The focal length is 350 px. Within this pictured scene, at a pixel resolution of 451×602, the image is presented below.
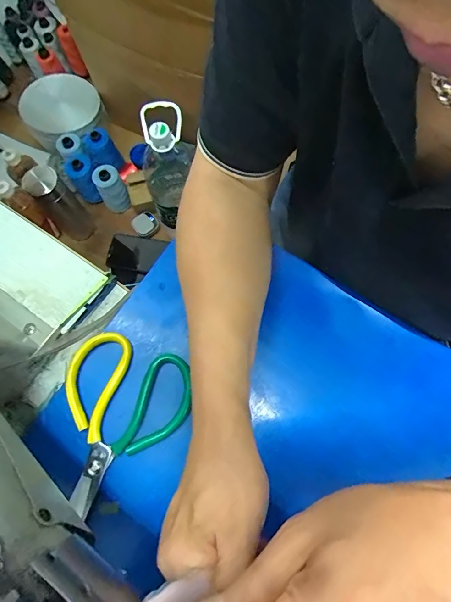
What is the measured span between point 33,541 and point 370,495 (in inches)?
7.22

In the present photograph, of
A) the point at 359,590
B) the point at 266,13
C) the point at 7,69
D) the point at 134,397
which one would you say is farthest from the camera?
the point at 7,69

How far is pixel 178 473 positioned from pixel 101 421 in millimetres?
90

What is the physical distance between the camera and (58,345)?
1.112ft

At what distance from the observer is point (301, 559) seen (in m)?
0.157

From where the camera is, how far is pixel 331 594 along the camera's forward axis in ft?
0.437

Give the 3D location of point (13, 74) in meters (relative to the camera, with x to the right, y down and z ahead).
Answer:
(-0.534, -0.570, 0.887)

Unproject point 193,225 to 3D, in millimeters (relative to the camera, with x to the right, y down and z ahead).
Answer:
(-28, -66, 304)

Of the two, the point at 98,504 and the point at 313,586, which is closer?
the point at 313,586

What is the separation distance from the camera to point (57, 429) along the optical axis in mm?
349

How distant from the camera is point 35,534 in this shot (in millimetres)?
200

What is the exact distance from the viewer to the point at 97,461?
327 mm

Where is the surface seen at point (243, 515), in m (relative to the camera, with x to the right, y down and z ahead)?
(0.011, 0.127, 0.209)

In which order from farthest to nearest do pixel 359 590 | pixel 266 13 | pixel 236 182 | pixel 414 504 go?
pixel 236 182 > pixel 266 13 > pixel 414 504 > pixel 359 590

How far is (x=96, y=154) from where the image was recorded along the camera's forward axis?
0.805 metres

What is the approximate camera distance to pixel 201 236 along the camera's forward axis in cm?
30.0

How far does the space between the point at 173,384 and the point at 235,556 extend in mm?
177

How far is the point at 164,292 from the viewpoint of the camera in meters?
0.383

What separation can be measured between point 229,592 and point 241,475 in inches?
2.43

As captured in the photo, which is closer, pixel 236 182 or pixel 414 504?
pixel 414 504

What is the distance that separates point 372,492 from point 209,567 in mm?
105

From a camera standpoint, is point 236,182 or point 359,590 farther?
point 236,182

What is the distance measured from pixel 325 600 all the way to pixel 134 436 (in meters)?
0.243
